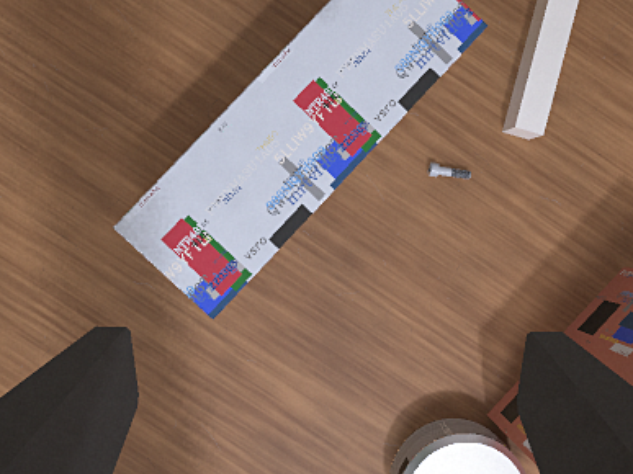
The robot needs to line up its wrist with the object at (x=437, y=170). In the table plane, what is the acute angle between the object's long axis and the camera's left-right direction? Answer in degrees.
8

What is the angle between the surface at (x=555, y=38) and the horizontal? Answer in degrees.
0

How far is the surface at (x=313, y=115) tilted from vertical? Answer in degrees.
90

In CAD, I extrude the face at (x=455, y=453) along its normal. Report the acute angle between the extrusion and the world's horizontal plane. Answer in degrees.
89

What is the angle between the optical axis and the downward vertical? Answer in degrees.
3

